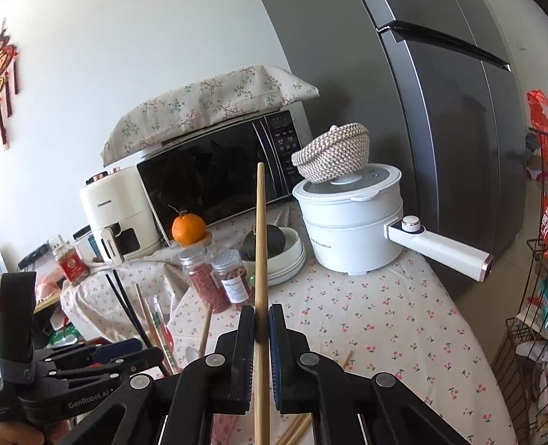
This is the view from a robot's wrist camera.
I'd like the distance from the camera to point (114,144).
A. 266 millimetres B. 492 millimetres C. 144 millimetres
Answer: B
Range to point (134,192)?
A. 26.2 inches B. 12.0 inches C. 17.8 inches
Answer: A
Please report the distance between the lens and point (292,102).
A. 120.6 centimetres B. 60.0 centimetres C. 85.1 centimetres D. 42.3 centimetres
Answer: B
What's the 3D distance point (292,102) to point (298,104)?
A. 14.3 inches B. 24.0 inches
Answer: A
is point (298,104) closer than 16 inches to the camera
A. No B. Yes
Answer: A
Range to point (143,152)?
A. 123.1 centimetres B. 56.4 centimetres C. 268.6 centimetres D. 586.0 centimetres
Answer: B
